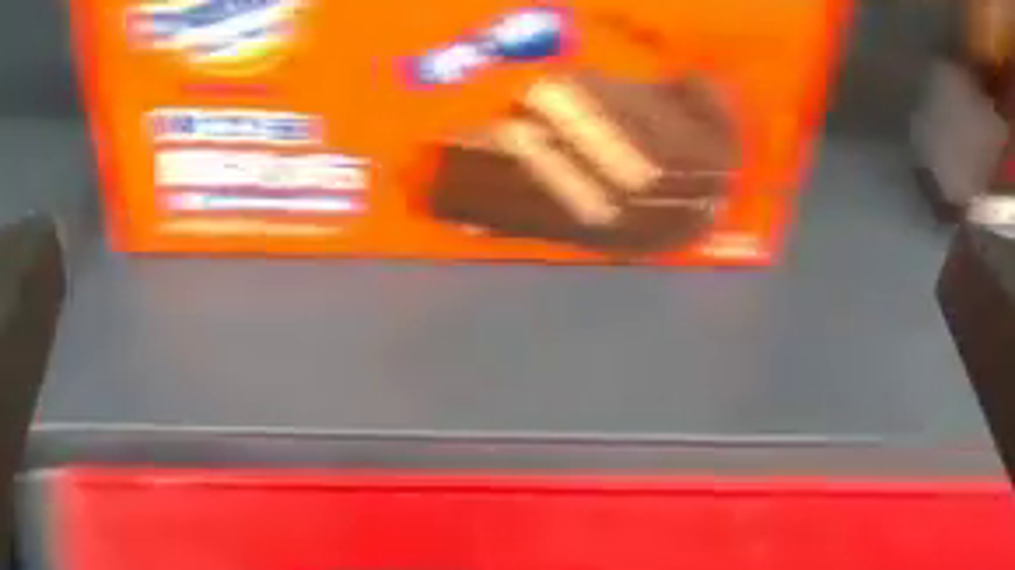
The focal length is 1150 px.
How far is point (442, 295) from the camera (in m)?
0.285
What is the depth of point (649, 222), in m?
0.290
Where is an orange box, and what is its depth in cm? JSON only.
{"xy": [453, 50], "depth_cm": 25.5}
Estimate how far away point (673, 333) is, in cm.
28.0
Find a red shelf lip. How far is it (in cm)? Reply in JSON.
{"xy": [211, 554], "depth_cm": 24.7}
